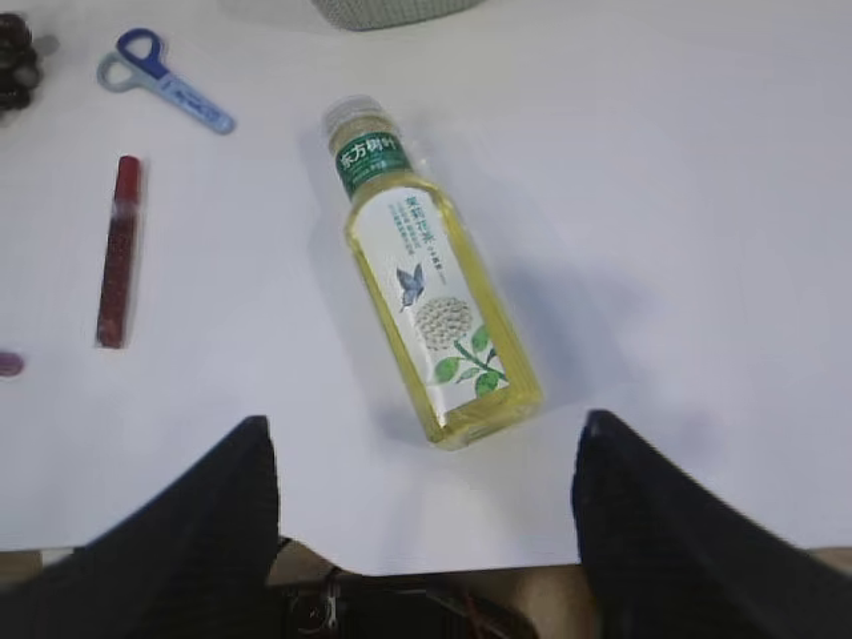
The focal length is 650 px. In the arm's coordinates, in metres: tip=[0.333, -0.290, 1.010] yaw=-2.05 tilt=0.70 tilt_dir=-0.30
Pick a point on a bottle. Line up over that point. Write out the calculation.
Bottle: pixel (429, 313)
Where the gripper would land: (483, 454)
Offset right in the image ≈ -0.019 m
Offset up in the image ≈ 0.063 m
Image right, in the arm's axes = (cos(yaw), sin(yaw)) = (cos(-2.05), sin(-2.05)) = (-0.461, -0.887)
Image up, in the arm's axes = (-sin(yaw), cos(yaw)) = (0.887, -0.461)
Move = offset right × image right + offset up × image up = -0.019 × (-0.461, -0.887) + 0.063 × (0.887, -0.461) = (0.065, -0.012) m
Target = tip + move = (0.333, -0.290) + (0.065, -0.012) = (0.398, -0.302) m
Length of the move = √(0.065² + (-0.012)²) = 0.066 m
Lined up to begin with (within 0.02 m)? 0.066 ≥ 0.02, so no
